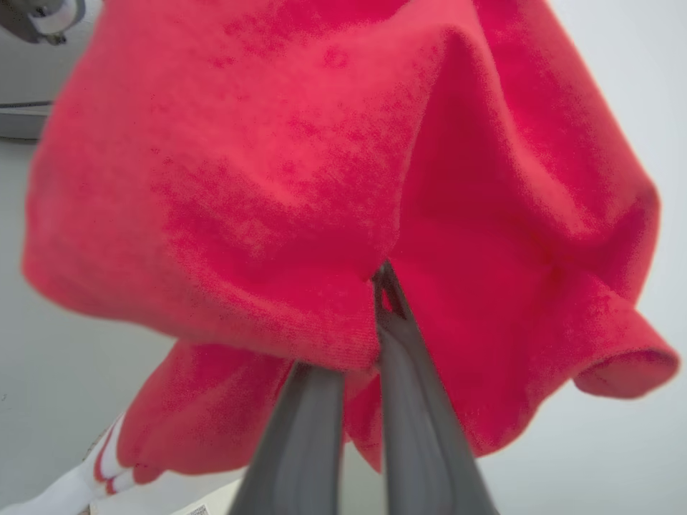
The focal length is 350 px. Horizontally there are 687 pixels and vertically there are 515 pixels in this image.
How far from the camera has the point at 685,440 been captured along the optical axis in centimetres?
38.0

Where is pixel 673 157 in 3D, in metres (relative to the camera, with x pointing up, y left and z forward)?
(0.114, -0.376, 0.382)

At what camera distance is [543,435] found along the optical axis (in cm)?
48.9

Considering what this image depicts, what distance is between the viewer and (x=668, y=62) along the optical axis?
37.8 centimetres

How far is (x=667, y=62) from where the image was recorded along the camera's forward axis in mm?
379

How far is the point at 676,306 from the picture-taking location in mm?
386

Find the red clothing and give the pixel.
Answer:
[316, 187]

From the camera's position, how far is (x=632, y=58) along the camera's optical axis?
0.402m

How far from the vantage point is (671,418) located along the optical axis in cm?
38.9

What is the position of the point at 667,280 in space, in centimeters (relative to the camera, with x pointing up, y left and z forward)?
(-2.7, -37.4, 39.2)

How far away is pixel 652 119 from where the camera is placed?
39.3 cm
